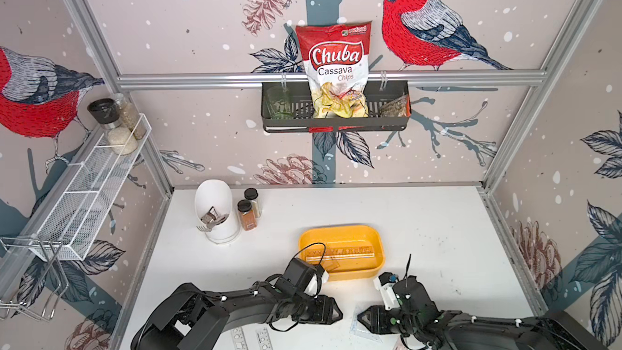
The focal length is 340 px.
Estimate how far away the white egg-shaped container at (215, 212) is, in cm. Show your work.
Edge pixels: (209, 180), (221, 244)
Real size ≈ 20.4 cm
Apparent size = √((221 - 209)² + (244 - 180)²) = 65 px
Depth = focal length · real size / apparent size = 340 · 20.4 / 65 = 106.7 cm
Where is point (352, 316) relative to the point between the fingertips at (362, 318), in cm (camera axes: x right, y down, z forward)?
-2.5, 0.1, 2.0
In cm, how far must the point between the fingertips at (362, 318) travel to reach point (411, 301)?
21.4
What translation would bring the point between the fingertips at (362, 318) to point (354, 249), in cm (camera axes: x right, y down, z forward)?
-0.2, -16.7, 15.4
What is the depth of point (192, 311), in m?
0.523
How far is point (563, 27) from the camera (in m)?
0.854
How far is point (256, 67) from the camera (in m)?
0.959
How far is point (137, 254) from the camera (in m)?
1.119
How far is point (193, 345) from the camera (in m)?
0.463
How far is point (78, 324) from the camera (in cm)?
82.3
